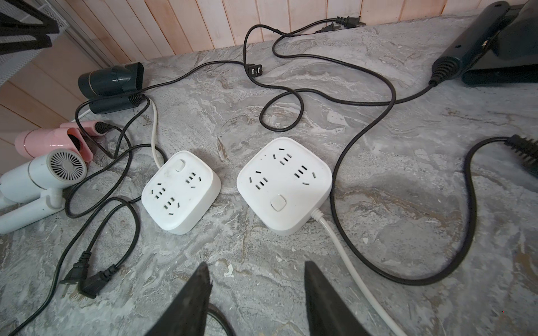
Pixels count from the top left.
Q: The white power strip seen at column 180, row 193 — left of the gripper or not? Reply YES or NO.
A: YES.
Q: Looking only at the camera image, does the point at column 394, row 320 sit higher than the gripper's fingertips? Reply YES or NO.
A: NO.
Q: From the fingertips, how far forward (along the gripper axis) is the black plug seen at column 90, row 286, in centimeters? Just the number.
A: 8.8
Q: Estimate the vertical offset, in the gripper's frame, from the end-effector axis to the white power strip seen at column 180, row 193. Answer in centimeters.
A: down 6.1
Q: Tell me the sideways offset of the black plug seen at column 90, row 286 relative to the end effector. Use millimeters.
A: left 218
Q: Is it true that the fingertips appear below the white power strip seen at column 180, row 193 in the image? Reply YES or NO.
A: YES.
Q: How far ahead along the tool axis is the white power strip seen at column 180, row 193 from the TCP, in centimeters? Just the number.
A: 15.5
